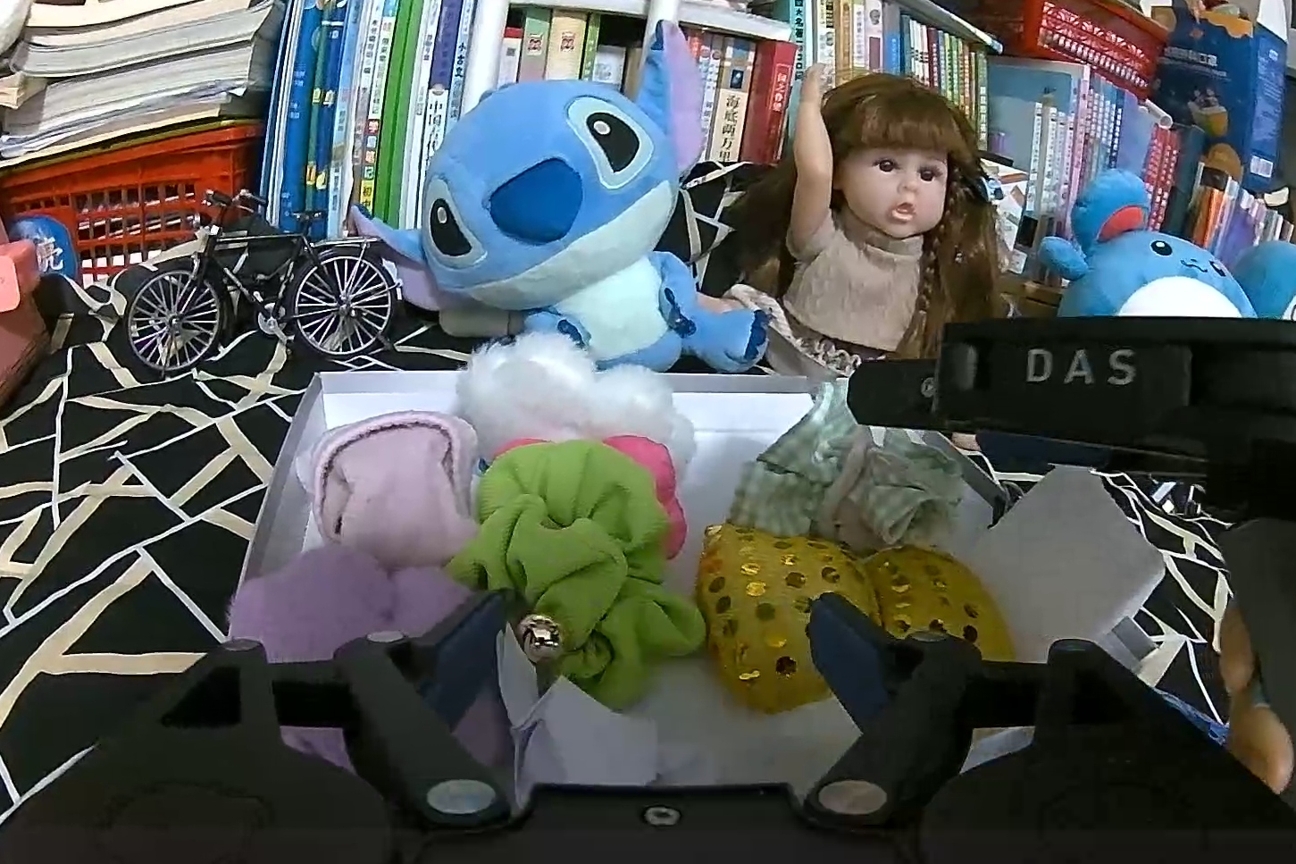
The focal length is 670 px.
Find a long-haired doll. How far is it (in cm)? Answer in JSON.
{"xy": [890, 238], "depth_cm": 38.9}
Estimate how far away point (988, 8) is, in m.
0.534
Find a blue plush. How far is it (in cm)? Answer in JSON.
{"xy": [541, 202], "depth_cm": 30.9}
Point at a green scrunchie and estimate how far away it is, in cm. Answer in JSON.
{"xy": [577, 550], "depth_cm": 18.8}
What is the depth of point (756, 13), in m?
0.426
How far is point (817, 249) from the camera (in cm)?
41.3
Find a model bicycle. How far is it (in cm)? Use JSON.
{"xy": [264, 291], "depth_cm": 35.4}
